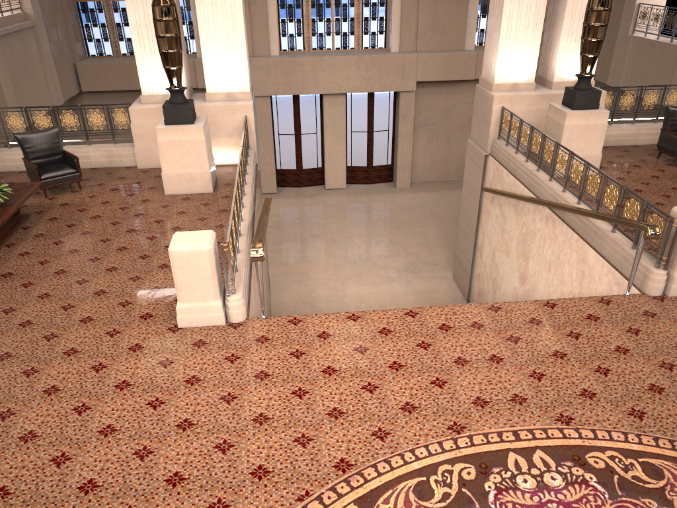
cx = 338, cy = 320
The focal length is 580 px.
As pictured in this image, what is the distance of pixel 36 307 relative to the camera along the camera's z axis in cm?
587

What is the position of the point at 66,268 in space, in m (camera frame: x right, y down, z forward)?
(-3.08, -0.60, 6.60)

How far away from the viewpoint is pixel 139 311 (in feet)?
18.9

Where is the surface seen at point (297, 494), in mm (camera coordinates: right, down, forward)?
(-270, 1131, 3799)

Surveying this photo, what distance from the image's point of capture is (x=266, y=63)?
49.6ft

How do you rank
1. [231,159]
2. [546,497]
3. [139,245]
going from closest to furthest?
1. [546,497]
2. [139,245]
3. [231,159]

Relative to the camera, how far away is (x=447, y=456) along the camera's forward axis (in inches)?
160

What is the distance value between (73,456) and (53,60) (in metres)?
12.8

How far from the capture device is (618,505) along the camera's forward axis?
370cm

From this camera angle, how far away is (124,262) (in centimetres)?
669

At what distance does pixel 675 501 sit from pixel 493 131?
299 inches

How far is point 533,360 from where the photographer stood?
16.4 ft

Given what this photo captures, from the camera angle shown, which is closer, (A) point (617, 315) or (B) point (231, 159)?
(A) point (617, 315)

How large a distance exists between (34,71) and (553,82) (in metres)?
10.8

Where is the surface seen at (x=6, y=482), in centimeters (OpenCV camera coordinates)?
(-223, 109, 392)

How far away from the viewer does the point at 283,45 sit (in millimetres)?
15825

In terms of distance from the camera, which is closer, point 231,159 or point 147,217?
point 147,217

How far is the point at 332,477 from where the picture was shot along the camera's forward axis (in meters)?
3.92

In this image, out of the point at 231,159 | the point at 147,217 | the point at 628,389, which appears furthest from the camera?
the point at 231,159

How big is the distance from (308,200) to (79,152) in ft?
25.8

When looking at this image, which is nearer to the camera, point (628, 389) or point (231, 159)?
point (628, 389)

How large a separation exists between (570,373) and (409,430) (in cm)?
155

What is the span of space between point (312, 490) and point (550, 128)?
24.7ft
